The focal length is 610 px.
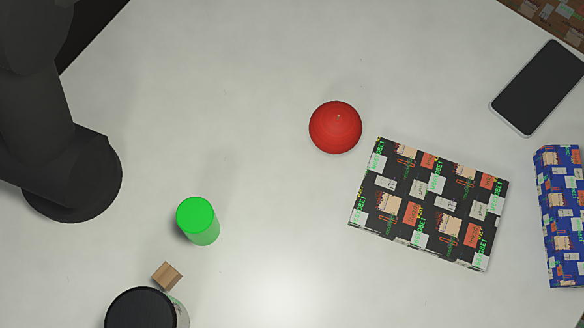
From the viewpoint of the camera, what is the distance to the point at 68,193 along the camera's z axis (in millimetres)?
648

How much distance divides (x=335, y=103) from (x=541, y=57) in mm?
303

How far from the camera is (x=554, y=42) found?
83.9 centimetres

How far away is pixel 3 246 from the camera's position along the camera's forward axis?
0.746 meters

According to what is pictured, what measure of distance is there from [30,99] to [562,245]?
60.3 cm

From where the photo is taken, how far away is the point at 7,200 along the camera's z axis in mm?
763

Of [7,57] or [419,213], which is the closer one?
[7,57]

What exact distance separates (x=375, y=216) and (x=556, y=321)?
9.90 inches

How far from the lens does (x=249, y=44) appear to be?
0.834 m

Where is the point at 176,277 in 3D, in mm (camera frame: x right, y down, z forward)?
(-135, 133, 715)

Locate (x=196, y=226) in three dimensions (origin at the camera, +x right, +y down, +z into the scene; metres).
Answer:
(-0.105, 0.068, 0.672)

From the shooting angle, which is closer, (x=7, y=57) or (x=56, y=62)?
(x=7, y=57)

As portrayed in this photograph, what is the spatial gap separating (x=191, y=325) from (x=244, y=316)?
0.209 feet

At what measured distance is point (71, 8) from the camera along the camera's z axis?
0.512m

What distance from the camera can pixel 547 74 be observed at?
825mm

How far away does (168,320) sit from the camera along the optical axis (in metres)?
0.620

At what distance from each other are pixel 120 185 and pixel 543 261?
0.536 metres

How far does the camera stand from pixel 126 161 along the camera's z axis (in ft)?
2.565

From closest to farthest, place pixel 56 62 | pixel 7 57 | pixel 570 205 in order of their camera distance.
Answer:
pixel 7 57 → pixel 570 205 → pixel 56 62

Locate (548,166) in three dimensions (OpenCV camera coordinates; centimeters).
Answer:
(31.6, 0.4, 75.4)

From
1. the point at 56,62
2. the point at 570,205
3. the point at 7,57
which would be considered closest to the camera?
the point at 7,57

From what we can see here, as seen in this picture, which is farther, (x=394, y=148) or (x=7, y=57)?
(x=394, y=148)

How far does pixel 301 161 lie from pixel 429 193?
166 mm
